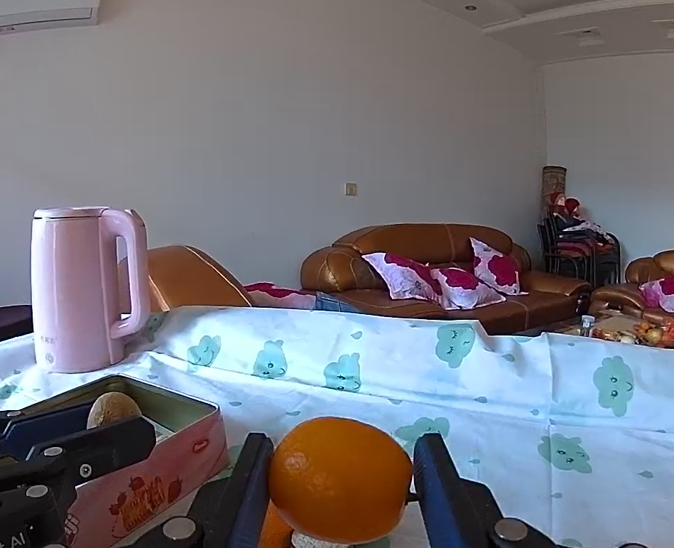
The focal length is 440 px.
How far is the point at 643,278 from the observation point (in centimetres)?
299.4

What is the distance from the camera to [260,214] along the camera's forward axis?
263.2 cm

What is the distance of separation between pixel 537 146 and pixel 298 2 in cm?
283.7

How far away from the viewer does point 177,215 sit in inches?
92.77

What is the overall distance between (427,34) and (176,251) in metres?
2.962

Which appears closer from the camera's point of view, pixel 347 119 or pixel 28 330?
pixel 28 330

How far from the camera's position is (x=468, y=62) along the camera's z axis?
138.52 inches

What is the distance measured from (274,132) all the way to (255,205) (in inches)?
19.08

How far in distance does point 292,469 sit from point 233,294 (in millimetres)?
1236

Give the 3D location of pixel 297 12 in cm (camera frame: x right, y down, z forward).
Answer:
(-27.3, -183.0, 263.5)

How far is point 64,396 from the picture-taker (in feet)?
1.031

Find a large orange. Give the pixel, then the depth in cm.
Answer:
[339, 487], 9.6 cm

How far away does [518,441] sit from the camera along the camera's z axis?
327mm

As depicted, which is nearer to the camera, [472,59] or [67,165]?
[67,165]

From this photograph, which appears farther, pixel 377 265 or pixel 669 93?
pixel 669 93

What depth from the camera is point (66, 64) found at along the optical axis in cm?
189.9

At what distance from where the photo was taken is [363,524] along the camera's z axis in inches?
3.73

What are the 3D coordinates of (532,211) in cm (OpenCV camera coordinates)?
(196.6, -67.8, 409.6)
